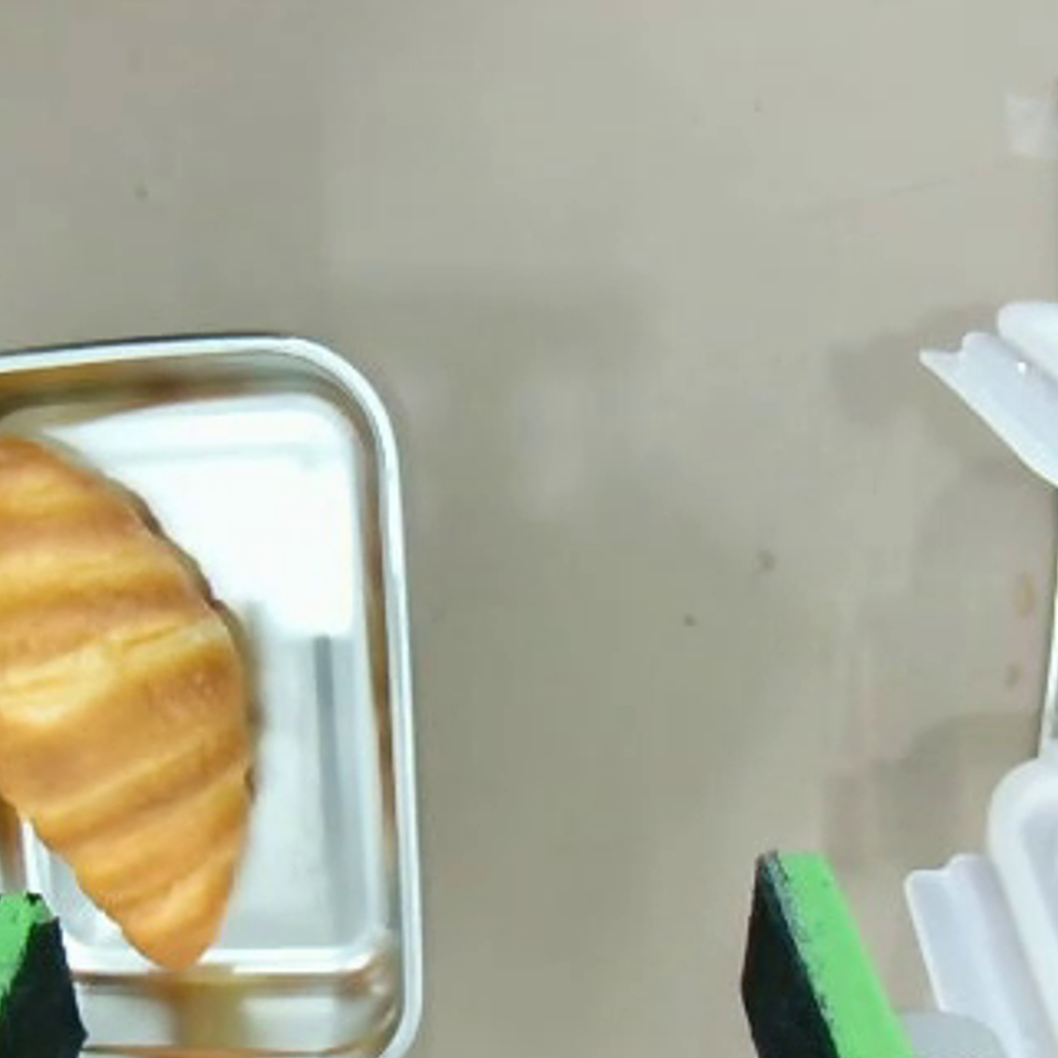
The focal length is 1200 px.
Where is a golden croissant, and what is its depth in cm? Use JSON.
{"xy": [103, 674], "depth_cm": 27.7}
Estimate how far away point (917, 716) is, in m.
0.314
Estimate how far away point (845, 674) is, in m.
0.313
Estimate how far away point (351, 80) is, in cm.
29.6
